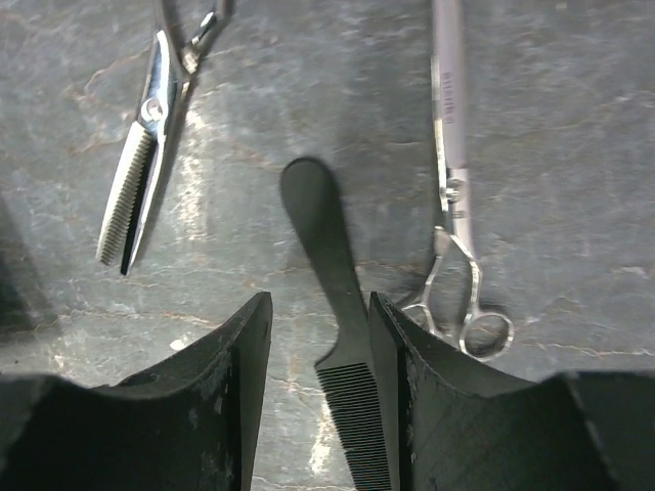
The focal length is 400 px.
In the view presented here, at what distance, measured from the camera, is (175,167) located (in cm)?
15.0

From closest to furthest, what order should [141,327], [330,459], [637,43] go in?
[637,43]
[141,327]
[330,459]

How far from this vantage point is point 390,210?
0.15 metres

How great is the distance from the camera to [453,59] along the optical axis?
130 mm

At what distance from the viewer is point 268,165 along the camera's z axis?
0.485 ft

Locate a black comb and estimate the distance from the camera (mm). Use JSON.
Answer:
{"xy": [330, 255], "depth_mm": 162}

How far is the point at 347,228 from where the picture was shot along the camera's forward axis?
0.16 metres

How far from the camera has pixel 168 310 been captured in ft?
0.58

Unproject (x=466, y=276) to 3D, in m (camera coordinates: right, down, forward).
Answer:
(0.057, 0.012, 0.163)

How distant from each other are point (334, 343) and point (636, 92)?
0.478 ft

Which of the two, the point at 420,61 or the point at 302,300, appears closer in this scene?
the point at 420,61

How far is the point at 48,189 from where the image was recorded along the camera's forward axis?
0.510ft

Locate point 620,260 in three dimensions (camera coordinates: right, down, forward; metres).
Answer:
(0.117, 0.006, 0.157)

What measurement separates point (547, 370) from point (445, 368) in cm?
13.1

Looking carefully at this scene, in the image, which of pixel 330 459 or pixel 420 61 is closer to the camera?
pixel 420 61

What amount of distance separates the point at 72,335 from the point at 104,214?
67 millimetres

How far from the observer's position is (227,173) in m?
0.15

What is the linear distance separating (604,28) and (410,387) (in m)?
0.13
